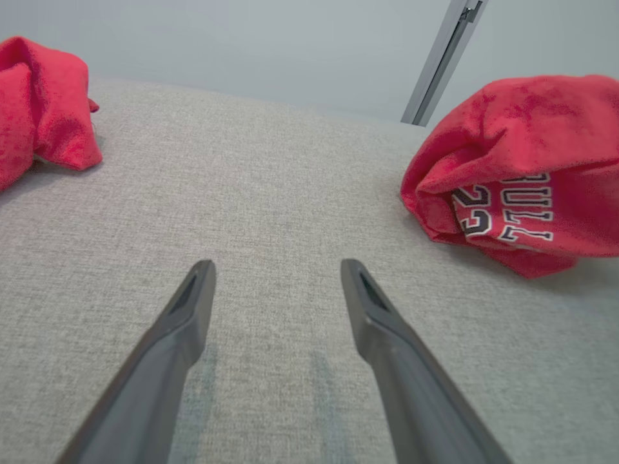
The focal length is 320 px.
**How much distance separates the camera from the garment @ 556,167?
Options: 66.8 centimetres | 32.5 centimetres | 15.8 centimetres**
15.8 centimetres

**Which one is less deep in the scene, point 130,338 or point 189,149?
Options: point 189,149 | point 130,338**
point 130,338

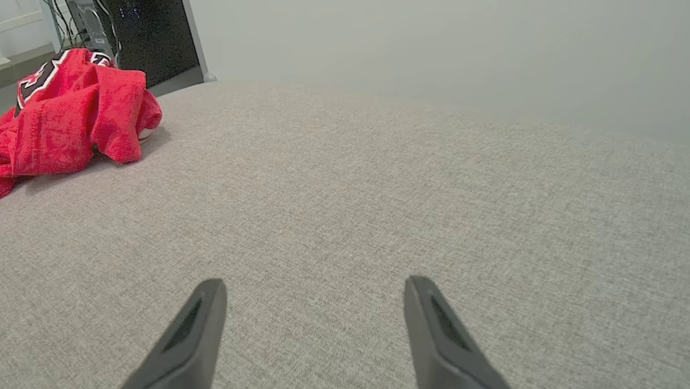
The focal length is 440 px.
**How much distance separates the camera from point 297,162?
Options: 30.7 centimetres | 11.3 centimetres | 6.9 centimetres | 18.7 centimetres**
30.7 centimetres

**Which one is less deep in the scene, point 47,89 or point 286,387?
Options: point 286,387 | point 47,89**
point 286,387

